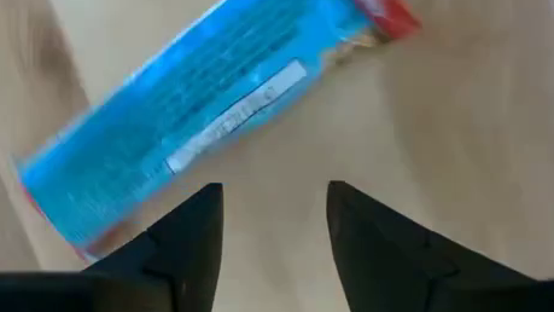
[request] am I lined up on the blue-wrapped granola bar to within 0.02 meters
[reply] No
